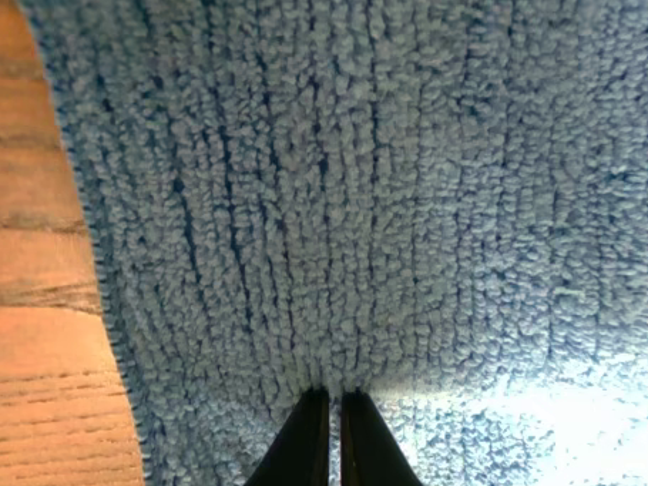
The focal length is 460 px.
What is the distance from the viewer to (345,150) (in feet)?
0.234

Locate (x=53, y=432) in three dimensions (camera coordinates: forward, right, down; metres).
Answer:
(0.094, -0.055, 0.039)

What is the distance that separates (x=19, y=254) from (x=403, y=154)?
66mm

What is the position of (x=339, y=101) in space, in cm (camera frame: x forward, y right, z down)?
(6.8, 0.2, -2.1)

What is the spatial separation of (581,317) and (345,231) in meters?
0.045

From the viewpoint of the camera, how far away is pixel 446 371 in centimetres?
8.7

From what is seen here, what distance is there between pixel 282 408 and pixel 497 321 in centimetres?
4.4

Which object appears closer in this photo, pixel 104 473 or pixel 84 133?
pixel 84 133

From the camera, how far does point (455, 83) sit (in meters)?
0.068

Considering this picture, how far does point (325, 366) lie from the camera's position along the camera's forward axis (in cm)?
8.6

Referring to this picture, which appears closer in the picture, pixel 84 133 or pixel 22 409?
pixel 84 133

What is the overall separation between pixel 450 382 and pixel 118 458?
7.2 centimetres

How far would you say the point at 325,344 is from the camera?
3.34 inches

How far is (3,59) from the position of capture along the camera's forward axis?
0.065 m

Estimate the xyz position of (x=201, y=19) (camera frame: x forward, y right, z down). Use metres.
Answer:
(0.063, -0.017, -0.031)

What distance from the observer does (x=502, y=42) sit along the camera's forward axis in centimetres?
6.6

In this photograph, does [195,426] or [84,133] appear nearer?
[84,133]

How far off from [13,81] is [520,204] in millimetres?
79

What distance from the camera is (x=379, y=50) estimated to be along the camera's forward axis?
66 mm

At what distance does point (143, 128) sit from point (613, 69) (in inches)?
2.76

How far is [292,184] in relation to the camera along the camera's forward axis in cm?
7.3
